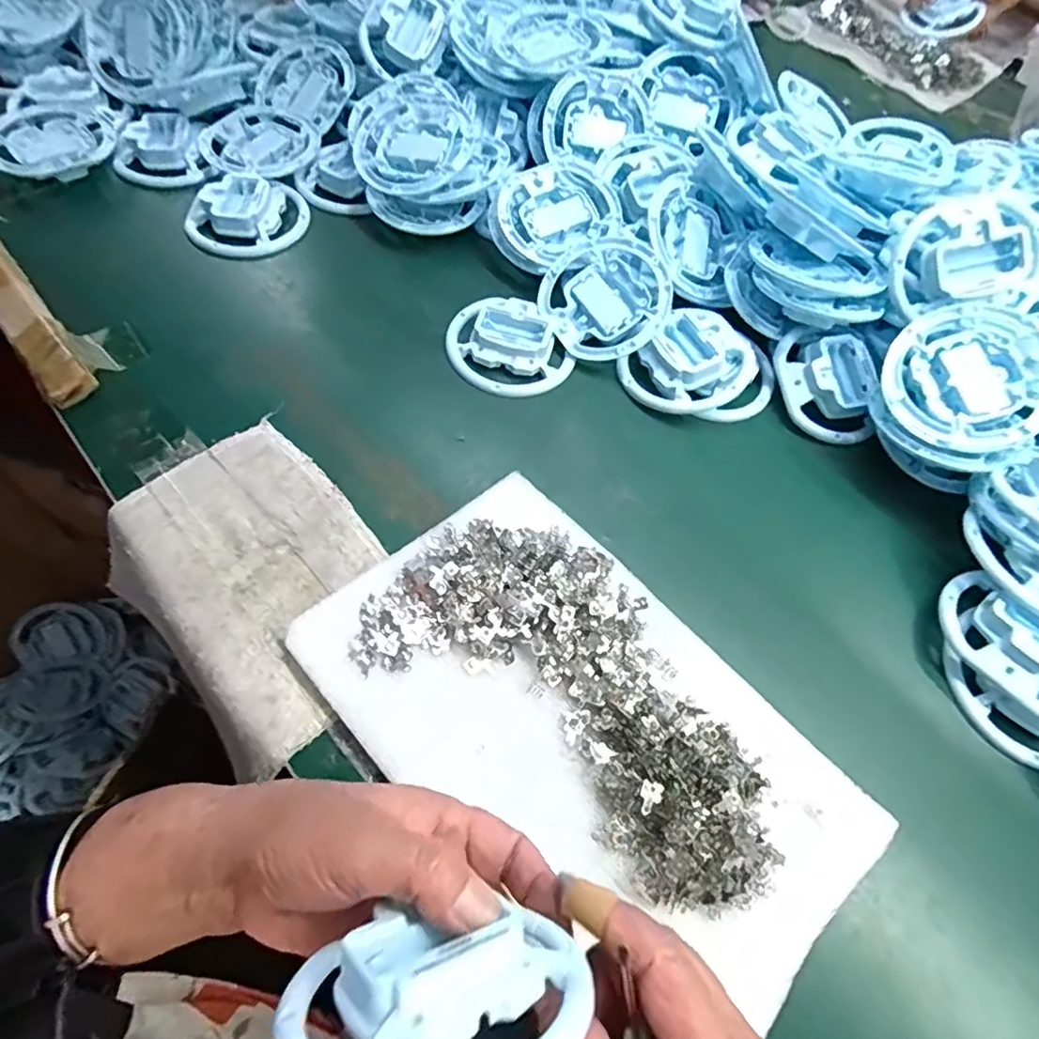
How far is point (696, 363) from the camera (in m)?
0.44
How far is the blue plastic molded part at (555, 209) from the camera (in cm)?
50.8
